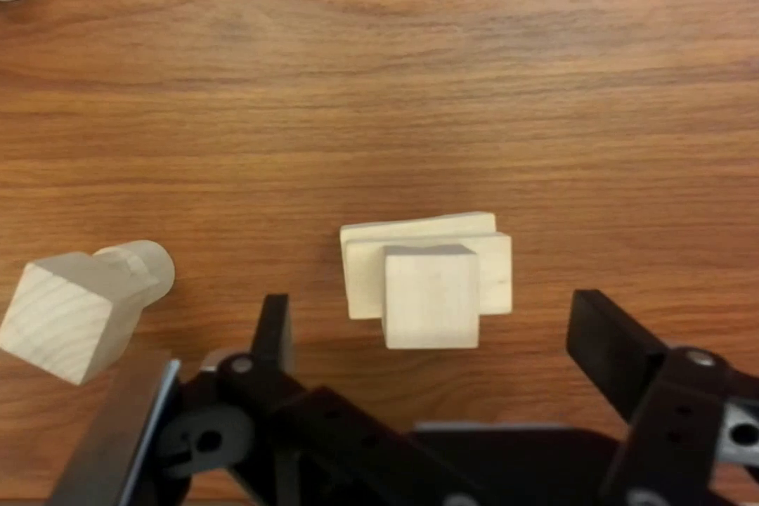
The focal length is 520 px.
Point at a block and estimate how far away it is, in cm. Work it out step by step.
Pixel: (431, 303)
Endpoints: (431, 247), (431, 348)
Size in pixels = 348 - 247 = 101 px
Physical size: about 3.7 cm
Distance from the camera = focal length * physical size / size in pixels = 520 * 3.7 / 101 = 19.0 cm
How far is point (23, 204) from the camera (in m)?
0.247
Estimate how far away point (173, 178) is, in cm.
24.2
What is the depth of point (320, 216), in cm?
24.2
